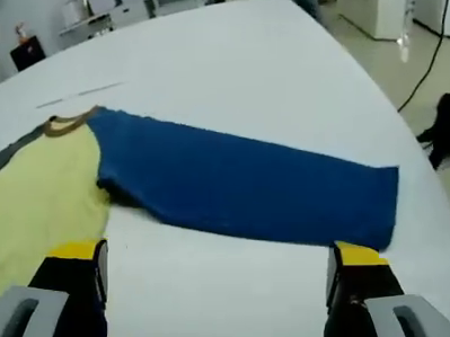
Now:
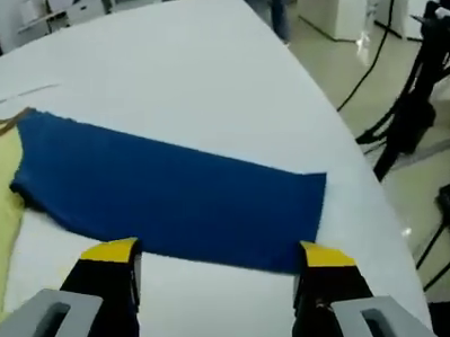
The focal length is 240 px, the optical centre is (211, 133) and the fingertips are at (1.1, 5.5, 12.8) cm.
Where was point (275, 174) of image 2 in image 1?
[352, 167]
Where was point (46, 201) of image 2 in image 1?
[141, 195]
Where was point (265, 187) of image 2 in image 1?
[346, 179]
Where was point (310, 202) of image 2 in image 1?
[385, 193]
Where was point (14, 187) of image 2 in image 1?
[101, 183]
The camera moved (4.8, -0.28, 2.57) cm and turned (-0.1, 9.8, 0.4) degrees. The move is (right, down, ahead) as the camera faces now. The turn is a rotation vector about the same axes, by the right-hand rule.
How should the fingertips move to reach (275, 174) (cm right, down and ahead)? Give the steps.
Match in image 1: (352, 167)
Lens distortion: too large to triangulate
Depth by eye ≈ 20.3 cm
Right of the camera ≈ 5.6 cm
Down from the camera ≈ 3.6 cm
Offset = (right, down, depth) − fingertips = (5.6, 3.6, 20.3) − (1.1, 5.5, 12.8) = (4.5, -1.9, 7.5) cm
If I closed now, would that point be between the fingertips? no
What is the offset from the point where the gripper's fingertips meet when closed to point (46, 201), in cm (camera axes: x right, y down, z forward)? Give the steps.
Match in image 1: (141, 195)
Lens distortion: too large to triangulate
Depth by eye ≈ 18.8 cm
Right of the camera ≈ -16.2 cm
Down from the camera ≈ 6.7 cm
Offset = (right, down, depth) − fingertips = (-16.2, 6.7, 18.8) − (1.1, 5.5, 12.8) = (-17.3, 1.2, 6.0) cm
If I closed now, would that point be between the fingertips? no
